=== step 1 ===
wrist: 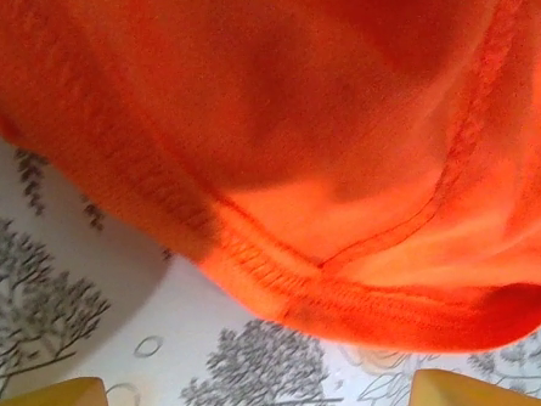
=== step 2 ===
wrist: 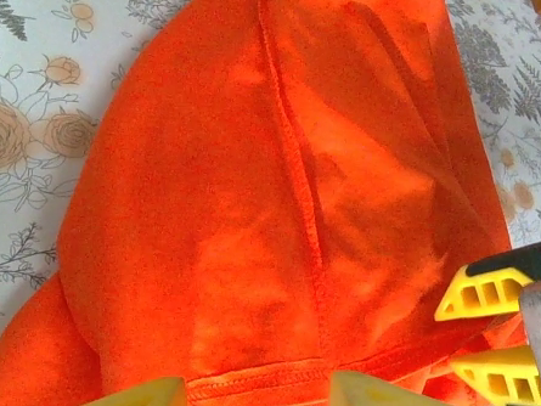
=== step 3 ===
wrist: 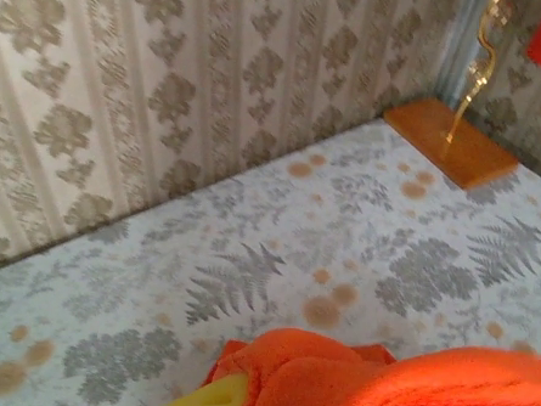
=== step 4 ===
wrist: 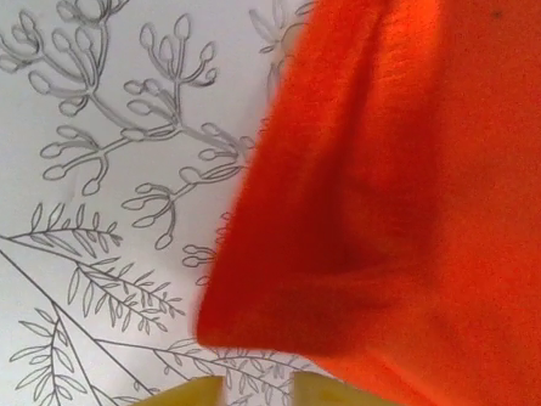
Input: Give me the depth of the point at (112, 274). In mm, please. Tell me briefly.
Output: The depth is 125 millimeters.
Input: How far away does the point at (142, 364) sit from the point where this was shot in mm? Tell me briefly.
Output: I'd estimate 131 millimeters.
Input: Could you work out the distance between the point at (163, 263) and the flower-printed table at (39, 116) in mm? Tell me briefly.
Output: It comes to 49 millimeters.
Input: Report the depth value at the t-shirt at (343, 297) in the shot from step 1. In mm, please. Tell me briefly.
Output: Maybe 135 millimeters.
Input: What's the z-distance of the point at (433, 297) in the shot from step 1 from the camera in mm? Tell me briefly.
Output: Maybe 162 millimeters.
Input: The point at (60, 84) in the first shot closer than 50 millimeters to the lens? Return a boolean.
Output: false
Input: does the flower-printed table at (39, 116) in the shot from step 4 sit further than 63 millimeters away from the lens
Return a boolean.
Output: true
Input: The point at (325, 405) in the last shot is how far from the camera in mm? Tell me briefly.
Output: Maybe 75 millimeters.
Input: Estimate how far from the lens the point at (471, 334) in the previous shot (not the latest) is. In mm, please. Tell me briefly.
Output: It's roughly 577 millimeters from the lens.
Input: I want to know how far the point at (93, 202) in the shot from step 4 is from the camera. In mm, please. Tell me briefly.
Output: Its depth is about 120 millimeters.
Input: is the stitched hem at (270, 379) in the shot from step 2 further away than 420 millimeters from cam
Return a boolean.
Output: false
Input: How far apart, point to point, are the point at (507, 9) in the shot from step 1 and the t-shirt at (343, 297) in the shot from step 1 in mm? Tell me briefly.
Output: Straight line: 86 millimeters.
